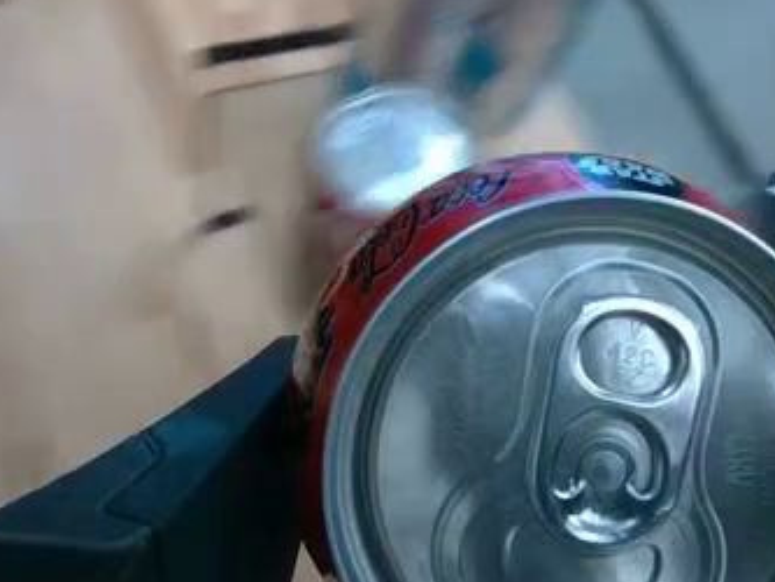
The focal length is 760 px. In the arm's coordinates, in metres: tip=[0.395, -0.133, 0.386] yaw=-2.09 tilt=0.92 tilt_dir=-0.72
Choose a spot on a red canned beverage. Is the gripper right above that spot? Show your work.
Red canned beverage: pixel (596, 429)
Spot straight below the gripper: (573, 377)
Gap right in the image ≈ -0.011 m, ignoring height (the point only appears right of the landing spot because of the viewpoint)
Gap up in the image ≈ -0.018 m
Image right, in the arm's axes = (cos(yaw), sin(yaw)) = (cos(-2.09), sin(-2.09)) = (-0.496, -0.868)
Image up, in the arm's axes = (-sin(yaw), cos(yaw)) = (0.868, -0.496)
Move = gap right · image right + gap up · image up = -0.011 · (-0.496, -0.868) + (-0.018) · (0.868, -0.496) = (-0.010, 0.018) m
Target = tip + move = (0.395, -0.133) + (-0.010, 0.018) = (0.385, -0.115) m
Distance to move = √((-0.010)² + 0.018²) = 0.021 m
Lined up (within 0.02 m)? 0.021 ≥ 0.02, so no
